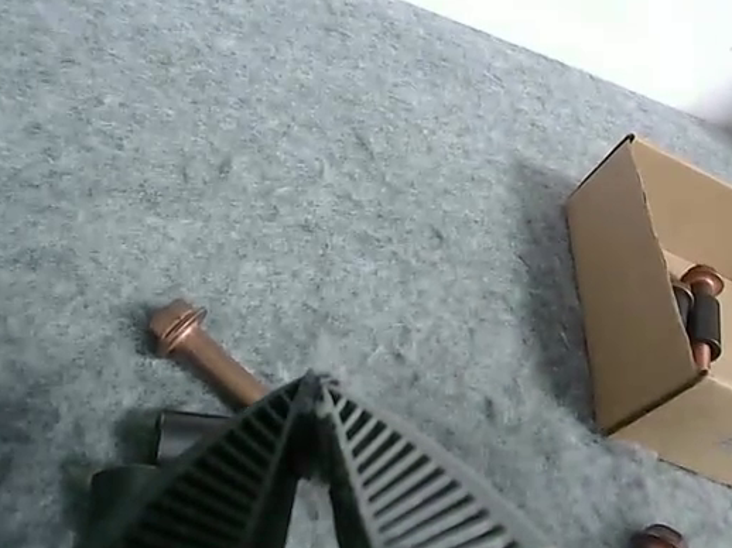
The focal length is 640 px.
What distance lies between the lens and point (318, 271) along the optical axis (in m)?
0.240

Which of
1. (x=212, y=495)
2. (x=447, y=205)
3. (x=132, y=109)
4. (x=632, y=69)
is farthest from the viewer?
(x=632, y=69)

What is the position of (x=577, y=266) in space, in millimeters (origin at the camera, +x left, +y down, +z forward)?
(-104, -4, 315)

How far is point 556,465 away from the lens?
0.232 meters

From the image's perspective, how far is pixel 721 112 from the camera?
0.538m

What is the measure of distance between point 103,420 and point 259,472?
92 millimetres

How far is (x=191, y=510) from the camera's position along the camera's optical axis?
89mm

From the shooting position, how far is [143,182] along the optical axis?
0.230 m

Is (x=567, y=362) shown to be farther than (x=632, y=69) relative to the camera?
No

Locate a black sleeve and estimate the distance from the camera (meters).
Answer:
(185, 431), 0.164 meters

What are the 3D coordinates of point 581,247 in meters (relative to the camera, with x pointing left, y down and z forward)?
(-0.107, -0.013, 0.319)

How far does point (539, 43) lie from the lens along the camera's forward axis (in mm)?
463

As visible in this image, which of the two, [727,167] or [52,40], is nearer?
[52,40]

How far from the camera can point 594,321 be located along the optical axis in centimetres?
28.6

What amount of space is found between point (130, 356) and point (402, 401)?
0.091m

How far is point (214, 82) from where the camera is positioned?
28.4 cm

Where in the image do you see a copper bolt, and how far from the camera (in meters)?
(202,350), 0.188 meters

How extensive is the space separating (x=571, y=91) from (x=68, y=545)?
416 millimetres

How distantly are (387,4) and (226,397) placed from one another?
0.304m
